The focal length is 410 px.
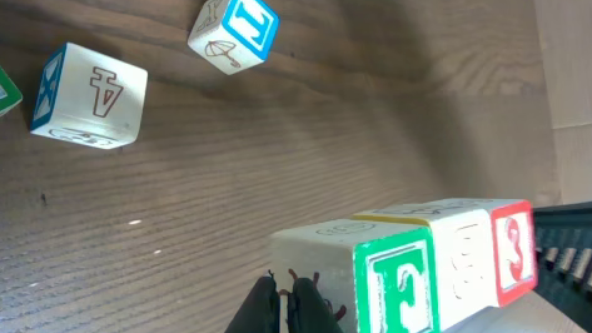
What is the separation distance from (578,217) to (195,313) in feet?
0.548

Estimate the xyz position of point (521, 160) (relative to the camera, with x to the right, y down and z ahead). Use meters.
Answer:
(0.332, -0.009, 0.605)

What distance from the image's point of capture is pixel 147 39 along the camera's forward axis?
18.9 centimetres

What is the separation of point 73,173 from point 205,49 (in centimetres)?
8.7

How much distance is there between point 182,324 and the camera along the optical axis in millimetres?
193

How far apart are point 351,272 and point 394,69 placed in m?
0.300

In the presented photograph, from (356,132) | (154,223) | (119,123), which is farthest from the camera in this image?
(356,132)

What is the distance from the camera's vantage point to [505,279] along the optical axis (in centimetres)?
12.8

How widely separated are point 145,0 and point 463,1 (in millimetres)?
426

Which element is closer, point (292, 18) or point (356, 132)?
point (292, 18)

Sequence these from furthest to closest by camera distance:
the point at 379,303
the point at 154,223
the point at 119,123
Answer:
the point at 154,223 → the point at 119,123 → the point at 379,303

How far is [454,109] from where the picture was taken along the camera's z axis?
44.5 centimetres

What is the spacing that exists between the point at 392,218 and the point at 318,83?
0.597 ft

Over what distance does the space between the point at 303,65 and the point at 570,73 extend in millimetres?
685

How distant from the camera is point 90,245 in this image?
16.6cm

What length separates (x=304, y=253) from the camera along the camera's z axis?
0.097 m

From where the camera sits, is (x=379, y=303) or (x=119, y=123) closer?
(x=379, y=303)

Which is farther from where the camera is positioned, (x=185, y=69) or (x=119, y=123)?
(x=185, y=69)

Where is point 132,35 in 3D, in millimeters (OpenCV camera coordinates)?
(-76, -61, 184)

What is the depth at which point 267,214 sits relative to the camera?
0.777 feet

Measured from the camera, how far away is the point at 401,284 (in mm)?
95

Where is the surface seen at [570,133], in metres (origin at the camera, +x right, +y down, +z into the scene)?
(0.500, -0.061, 0.747)

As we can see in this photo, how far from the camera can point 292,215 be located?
25.2 centimetres
